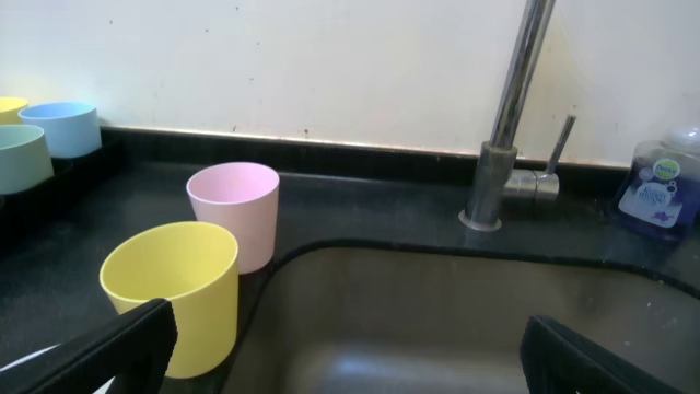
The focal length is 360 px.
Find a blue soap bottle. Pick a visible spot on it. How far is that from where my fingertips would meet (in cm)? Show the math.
Where the fingertips would meet: pixel (349, 327), depth ≈ 9.7 cm
Blue soap bottle: pixel (664, 186), depth ≈ 39.1 cm
Forward = object depth − fingertip depth = 39.1 − 9.7 = 29.4 cm
Right of the fingertips ≈ 34.8 cm
Down from the fingertips ≈ -5.0 cm
Straight-line distance = √(forward² + right² + down²) = √(29.4² + 34.8² + (-5.0)²) = 45.8 cm
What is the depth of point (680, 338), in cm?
31.3
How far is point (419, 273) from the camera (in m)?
0.358
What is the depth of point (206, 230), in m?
0.253
